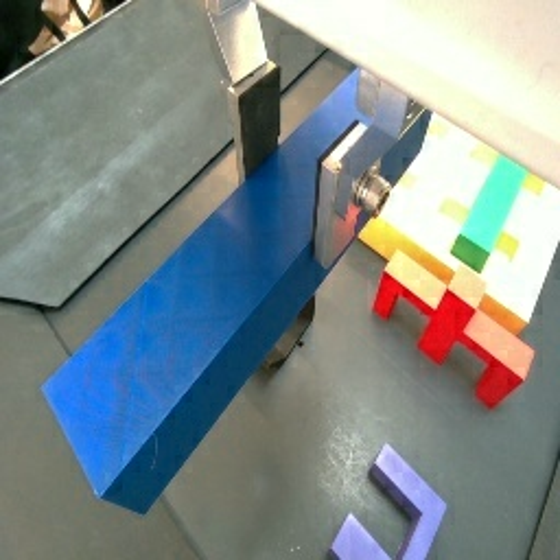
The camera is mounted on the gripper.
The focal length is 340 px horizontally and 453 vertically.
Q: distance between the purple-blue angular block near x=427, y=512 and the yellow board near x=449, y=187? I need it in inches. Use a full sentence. The purple-blue angular block near x=427, y=512 and the yellow board near x=449, y=187 are 12.0 in apart.
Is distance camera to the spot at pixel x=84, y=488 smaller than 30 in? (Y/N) Y.
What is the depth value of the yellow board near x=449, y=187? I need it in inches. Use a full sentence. The estimated depth of the yellow board near x=449, y=187 from the camera is 17.8 in.
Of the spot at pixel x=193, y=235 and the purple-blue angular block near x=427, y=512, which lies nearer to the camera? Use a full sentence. Looking at the spot at pixel x=193, y=235 and the purple-blue angular block near x=427, y=512, what sits nearer the lens is the spot at pixel x=193, y=235.
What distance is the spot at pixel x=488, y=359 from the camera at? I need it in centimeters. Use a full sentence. The z-distance from the camera to the spot at pixel x=488, y=359 is 34.2 cm.
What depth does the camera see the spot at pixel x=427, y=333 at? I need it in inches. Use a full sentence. Looking through the camera, the spot at pixel x=427, y=333 is about 15.3 in away.
